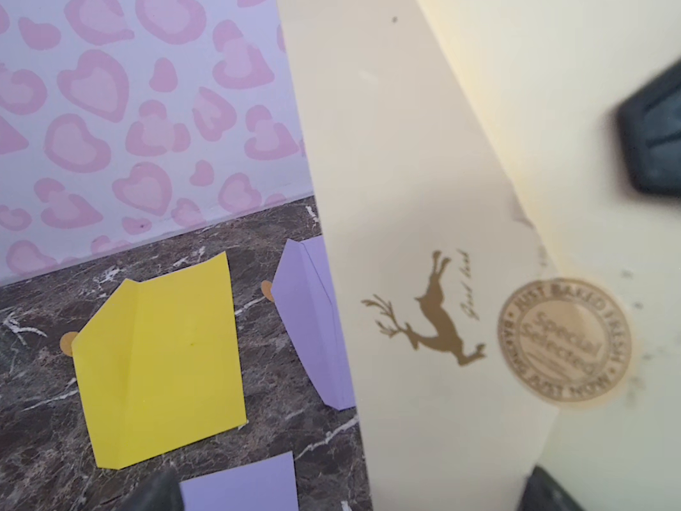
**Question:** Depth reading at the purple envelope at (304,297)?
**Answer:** 0.452 meters

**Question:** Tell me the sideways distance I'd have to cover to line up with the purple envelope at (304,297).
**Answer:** left by 0.042 meters

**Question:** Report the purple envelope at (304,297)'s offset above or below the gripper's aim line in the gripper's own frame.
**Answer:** down by 0.161 meters

